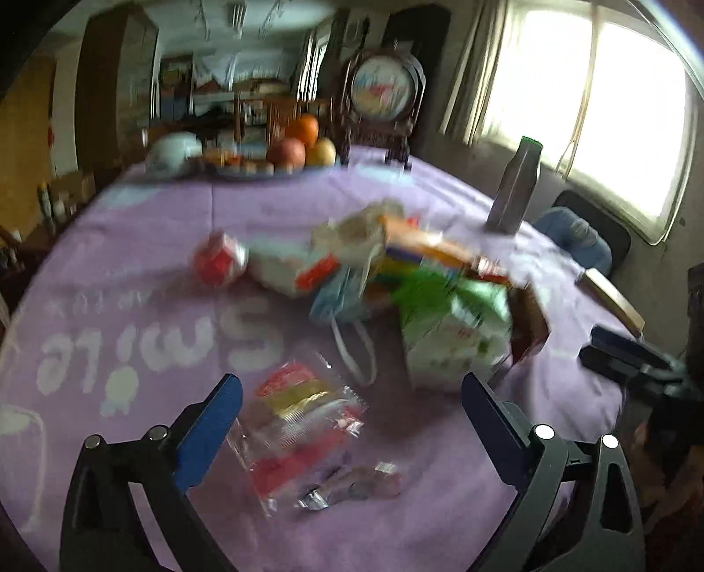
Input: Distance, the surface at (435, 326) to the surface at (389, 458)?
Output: About 8.6 centimetres
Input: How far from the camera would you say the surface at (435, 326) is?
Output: About 16.5 centimetres
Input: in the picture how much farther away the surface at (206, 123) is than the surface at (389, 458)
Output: About 252.4 centimetres
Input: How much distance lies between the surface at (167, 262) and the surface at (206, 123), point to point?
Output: About 380.3 centimetres
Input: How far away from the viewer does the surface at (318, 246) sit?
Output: About 27.6 centimetres
